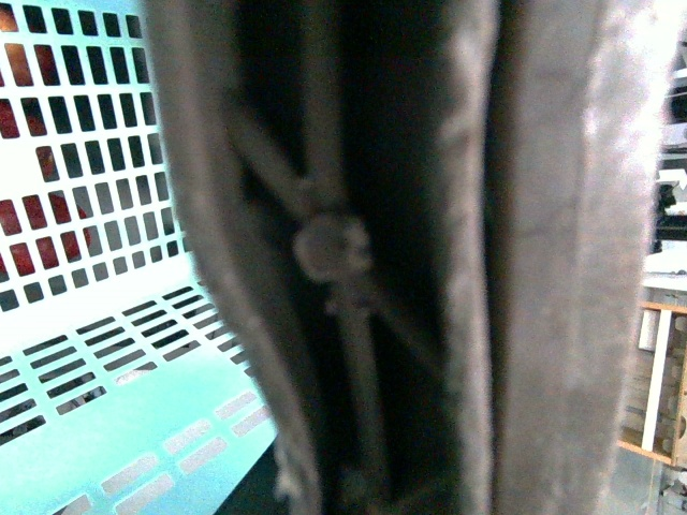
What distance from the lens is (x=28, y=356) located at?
25.7cm

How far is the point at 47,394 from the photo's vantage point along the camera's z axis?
9.18 inches

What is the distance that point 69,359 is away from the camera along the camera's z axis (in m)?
0.254
